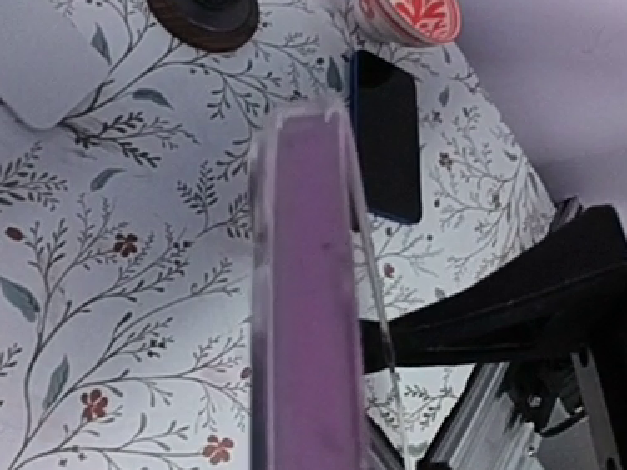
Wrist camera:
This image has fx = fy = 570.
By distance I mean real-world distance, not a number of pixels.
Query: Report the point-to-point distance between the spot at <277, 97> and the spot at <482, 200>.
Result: The distance is about 0.235 meters.
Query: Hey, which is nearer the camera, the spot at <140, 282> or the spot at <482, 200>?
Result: The spot at <140, 282>.
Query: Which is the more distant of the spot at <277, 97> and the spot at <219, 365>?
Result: It would be the spot at <277, 97>.
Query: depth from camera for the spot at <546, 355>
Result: Looks like 0.176 meters.
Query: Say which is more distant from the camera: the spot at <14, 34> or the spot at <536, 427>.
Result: That would be the spot at <536, 427>.
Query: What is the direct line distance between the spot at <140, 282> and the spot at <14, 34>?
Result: ~0.158 meters
